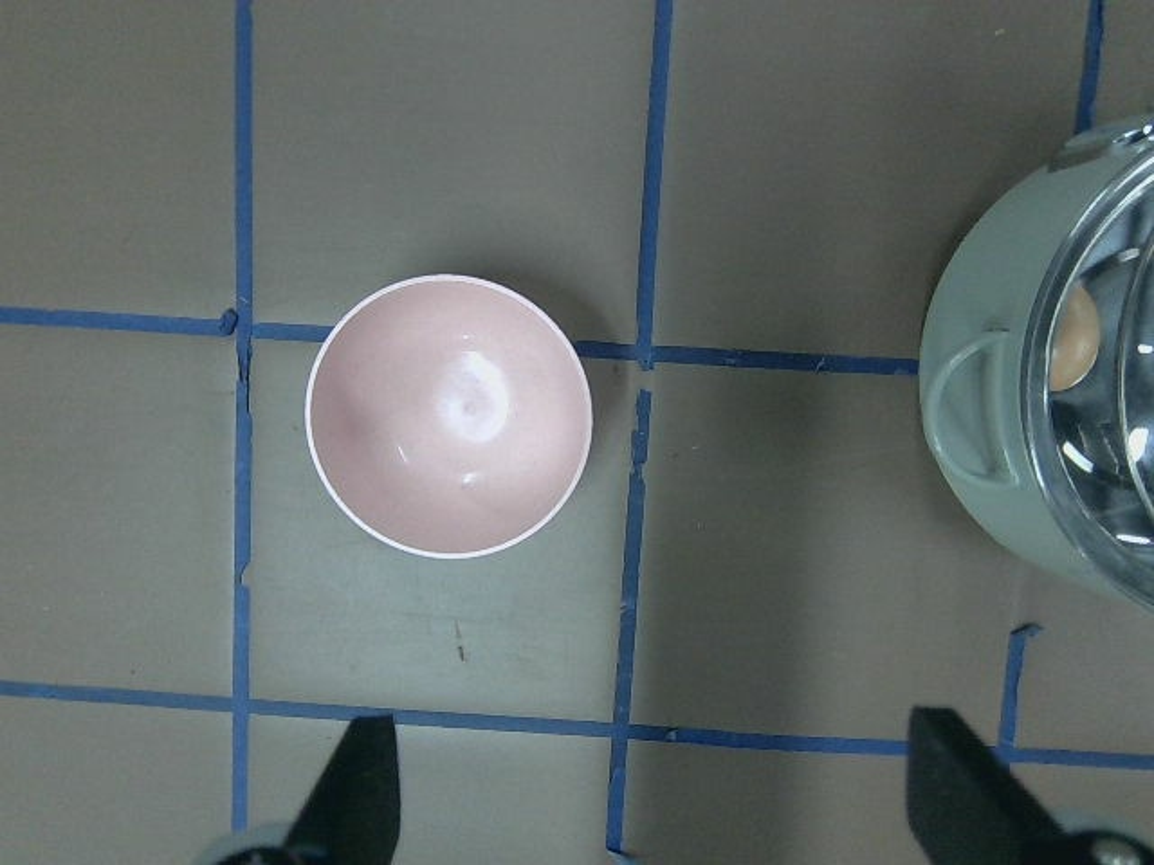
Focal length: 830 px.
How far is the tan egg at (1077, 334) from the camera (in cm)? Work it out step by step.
Real size: about 5.0 cm
Opposite edges: (1065, 387), (1088, 293)
Apparent size = sqrt((1088 - 1065)^2 + (387 - 293)^2) = 97 px
Distance = focal length * real size / apparent size = 830 * 5.0 / 97 = 42.8 cm
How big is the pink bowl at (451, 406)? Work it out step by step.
Real size: about 14.9 cm
Opposite edges: (307, 417), (590, 417)
Apparent size = 590 - 307 = 283 px
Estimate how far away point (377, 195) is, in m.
0.488
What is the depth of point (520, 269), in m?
0.491
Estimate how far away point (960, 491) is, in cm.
45.0
